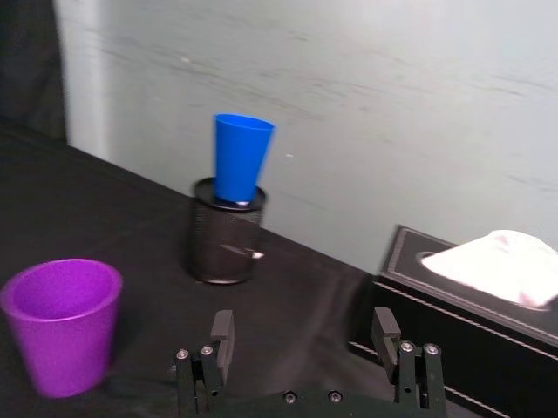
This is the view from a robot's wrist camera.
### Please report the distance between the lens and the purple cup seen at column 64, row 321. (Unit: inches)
I'd say 7.9 inches.

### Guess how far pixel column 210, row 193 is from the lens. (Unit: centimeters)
About 36.9 centimeters from the camera.

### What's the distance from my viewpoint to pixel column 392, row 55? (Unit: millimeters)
Somewhere near 614 millimeters.

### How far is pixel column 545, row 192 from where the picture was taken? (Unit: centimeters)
Roughly 56.7 centimeters.

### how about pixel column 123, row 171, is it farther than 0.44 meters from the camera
yep

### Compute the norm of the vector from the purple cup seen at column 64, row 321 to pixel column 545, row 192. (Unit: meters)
They're about 0.686 meters apart.

